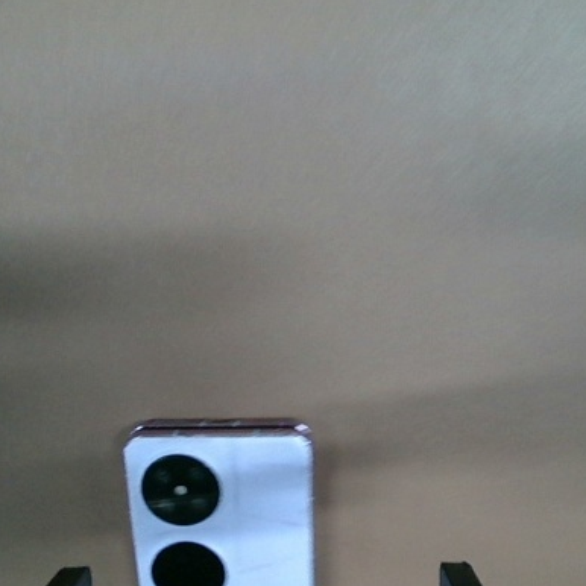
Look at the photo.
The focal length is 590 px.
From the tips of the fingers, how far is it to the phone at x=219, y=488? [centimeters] ~6.9 cm.
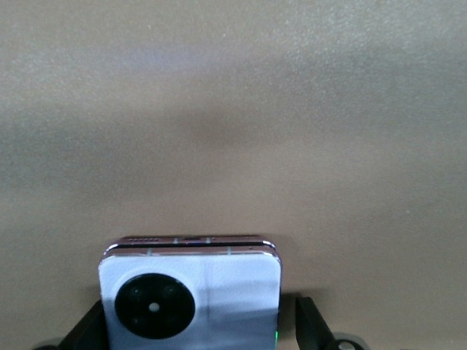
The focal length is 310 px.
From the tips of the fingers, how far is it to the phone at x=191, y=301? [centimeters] ~4.5 cm.
